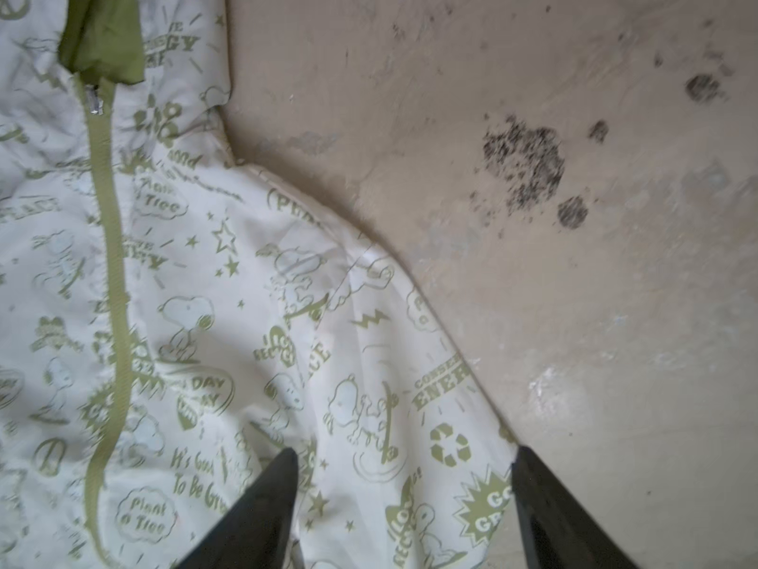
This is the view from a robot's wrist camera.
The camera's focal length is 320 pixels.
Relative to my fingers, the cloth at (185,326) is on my left.
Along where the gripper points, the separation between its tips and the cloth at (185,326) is 0.15m.
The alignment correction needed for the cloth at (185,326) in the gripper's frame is 0.18m to the left and 0.06m down.
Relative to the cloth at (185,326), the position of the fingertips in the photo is lower.
